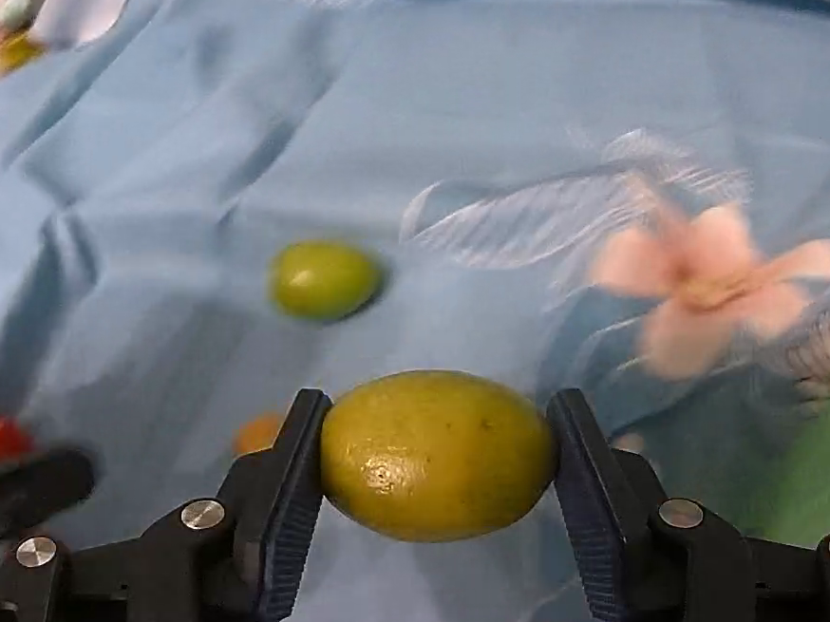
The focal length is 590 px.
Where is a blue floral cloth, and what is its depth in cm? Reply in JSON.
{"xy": [431, 83], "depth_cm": 34.6}
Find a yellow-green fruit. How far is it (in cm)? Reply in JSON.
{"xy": [425, 456], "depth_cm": 9.5}
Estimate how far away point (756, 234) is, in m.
0.235
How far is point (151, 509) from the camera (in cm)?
19.0
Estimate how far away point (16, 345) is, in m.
0.226
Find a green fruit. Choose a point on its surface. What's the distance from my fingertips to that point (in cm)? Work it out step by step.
Where the fingertips would meet: pixel (447, 414), depth ≈ 12.9 cm
Green fruit: pixel (320, 280), depth ≈ 22.6 cm
Ahead = object depth - fingertip depth = 22.6 - 12.9 = 9.7 cm
Right of the fingertips ≈ -4.9 cm
Down from the fingertips ≈ -2.6 cm
Total distance = √(ahead² + right² + down²) = √(9.7² + (-4.9)² + (-2.6)²) = 11.2 cm
